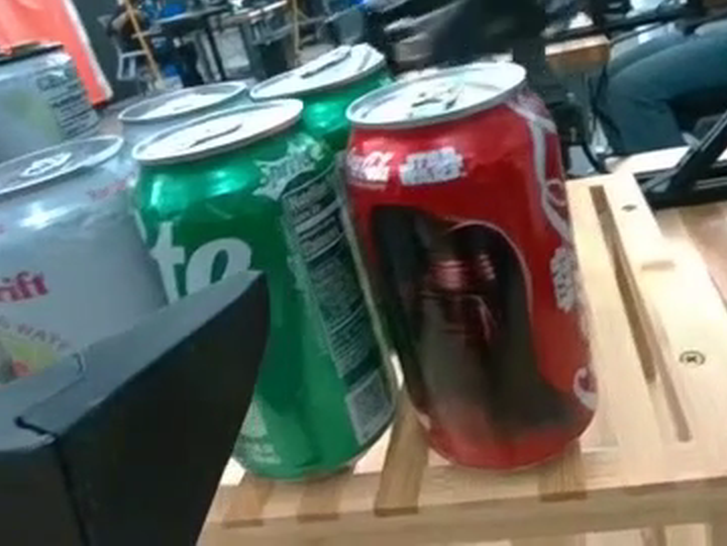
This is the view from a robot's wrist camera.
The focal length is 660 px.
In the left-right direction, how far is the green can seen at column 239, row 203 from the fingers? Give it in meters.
Left by 0.070 m

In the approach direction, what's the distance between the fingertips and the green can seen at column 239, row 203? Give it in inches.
2.9 in

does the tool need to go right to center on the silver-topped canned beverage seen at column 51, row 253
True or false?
False

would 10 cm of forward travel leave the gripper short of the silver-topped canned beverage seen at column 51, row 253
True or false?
False

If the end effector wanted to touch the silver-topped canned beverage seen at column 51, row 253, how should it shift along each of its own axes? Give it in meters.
Left by 0.131 m; down by 0.030 m; forward by 0.080 m

